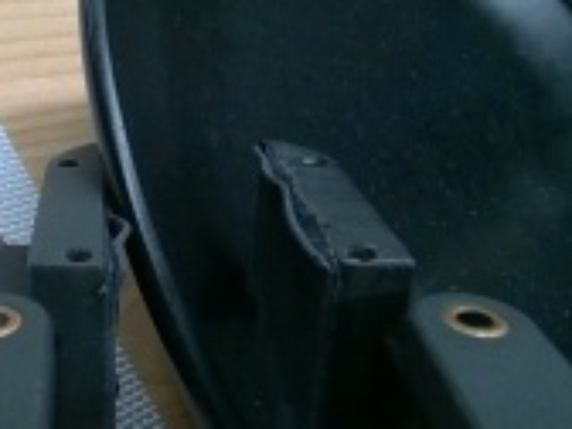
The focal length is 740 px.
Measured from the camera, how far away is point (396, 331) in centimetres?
7.8

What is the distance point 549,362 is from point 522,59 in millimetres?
190

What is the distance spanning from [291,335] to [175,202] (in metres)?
0.034

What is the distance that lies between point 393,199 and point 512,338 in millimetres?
121

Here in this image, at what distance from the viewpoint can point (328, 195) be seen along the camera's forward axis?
91 millimetres

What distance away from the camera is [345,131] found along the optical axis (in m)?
0.190

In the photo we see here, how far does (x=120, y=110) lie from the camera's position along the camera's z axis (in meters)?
0.095

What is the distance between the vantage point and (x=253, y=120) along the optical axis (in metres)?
0.165

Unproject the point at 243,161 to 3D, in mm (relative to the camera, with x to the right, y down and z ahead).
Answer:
(-9, -11, 152)

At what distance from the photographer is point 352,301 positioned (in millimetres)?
77

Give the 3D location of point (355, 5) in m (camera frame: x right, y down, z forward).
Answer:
(0.018, -0.058, 0.210)

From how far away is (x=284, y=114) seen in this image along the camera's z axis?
0.573 ft

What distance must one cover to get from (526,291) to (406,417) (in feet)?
0.446

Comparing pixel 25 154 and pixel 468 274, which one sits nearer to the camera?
pixel 25 154

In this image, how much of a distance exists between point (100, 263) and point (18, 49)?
0.424 ft

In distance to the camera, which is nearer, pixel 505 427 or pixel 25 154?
pixel 505 427

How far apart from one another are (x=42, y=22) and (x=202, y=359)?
14.1cm

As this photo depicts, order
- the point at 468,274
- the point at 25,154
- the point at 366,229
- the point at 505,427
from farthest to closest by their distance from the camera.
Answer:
the point at 468,274 → the point at 25,154 → the point at 366,229 → the point at 505,427

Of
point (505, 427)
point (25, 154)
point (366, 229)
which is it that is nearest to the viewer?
point (505, 427)

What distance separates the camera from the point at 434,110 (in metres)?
0.216

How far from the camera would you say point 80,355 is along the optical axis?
75 millimetres

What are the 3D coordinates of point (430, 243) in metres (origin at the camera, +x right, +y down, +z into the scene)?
(0.034, 0.007, 0.193)
